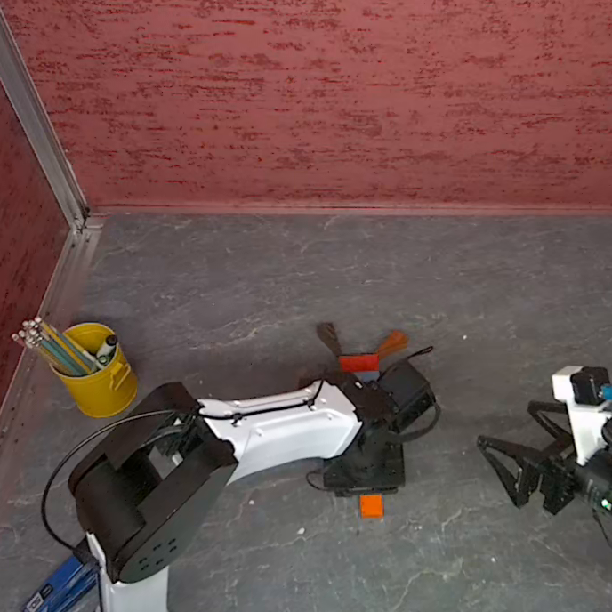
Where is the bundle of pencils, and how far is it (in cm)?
(62, 350), 87.8 cm
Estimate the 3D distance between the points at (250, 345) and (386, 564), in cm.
39.7
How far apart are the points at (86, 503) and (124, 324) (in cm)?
61.8
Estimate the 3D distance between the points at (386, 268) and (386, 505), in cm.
43.2
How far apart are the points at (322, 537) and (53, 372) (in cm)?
42.9
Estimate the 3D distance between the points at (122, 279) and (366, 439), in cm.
65.8
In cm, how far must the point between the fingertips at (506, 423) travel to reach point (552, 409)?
5.6
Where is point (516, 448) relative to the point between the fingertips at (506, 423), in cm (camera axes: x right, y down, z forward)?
-0.8, 0.7, -7.7
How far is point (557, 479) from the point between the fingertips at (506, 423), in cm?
11.2
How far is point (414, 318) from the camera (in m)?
1.083
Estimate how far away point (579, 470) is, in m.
0.642
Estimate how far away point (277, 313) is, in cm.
109.1
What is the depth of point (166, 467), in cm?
91.3
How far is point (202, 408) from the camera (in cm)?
52.2
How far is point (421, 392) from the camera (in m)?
0.750
